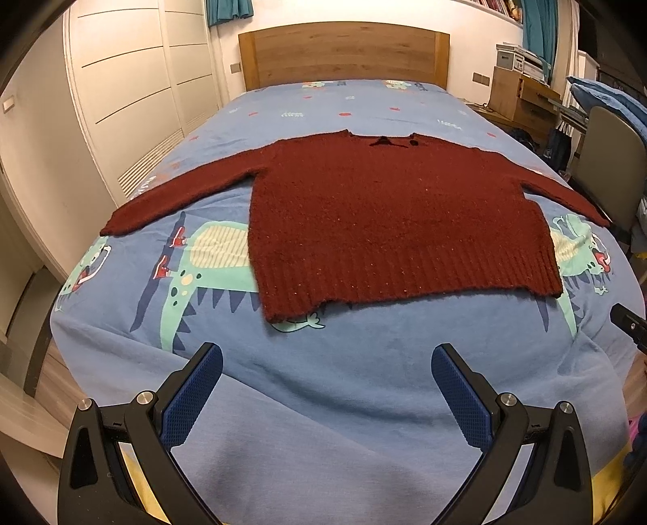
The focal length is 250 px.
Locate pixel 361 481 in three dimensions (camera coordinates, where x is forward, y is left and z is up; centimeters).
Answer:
(15.4, -3.2, -17.8)

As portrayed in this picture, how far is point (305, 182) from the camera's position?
38.1 cm

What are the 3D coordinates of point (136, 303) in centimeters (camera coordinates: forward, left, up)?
(27.7, 26.5, -4.4)

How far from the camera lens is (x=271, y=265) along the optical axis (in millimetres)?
277

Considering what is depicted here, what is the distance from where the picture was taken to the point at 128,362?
0.23 metres

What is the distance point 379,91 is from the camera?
109.3cm

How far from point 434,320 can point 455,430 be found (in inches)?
4.57

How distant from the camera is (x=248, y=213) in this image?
14.06 inches

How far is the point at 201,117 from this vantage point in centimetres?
140.5

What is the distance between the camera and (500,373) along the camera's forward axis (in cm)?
19.7

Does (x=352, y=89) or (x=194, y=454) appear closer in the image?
(x=194, y=454)

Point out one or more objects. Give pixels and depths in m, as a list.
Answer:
- dark red knit sweater (388, 218): 0.316 m
- dinosaur-print bedspread (324, 376): 0.217 m

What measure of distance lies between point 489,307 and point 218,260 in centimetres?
33.7

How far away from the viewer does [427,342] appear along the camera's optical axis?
8.84 inches

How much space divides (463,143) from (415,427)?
2.435 feet

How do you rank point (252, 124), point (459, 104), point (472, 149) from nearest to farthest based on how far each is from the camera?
1. point (472, 149)
2. point (252, 124)
3. point (459, 104)

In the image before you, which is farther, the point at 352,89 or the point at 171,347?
the point at 352,89

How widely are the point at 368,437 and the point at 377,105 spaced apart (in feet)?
3.46
